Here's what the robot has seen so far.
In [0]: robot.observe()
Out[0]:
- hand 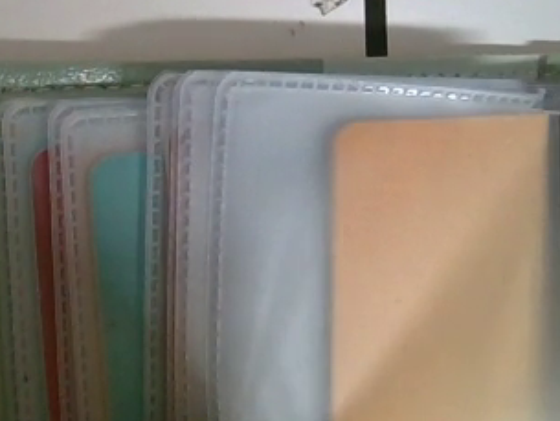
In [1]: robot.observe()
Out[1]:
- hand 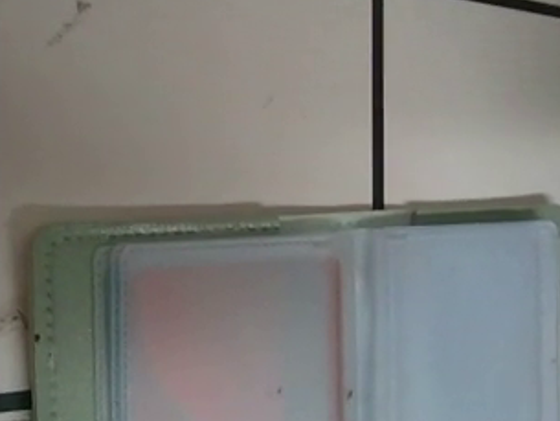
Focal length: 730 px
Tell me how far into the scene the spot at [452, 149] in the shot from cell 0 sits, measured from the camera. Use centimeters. 9.6
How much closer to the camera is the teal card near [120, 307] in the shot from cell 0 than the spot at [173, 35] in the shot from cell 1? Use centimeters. 7.3
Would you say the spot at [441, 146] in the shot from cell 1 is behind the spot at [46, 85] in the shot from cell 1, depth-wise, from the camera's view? yes
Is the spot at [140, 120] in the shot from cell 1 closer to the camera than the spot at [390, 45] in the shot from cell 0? no
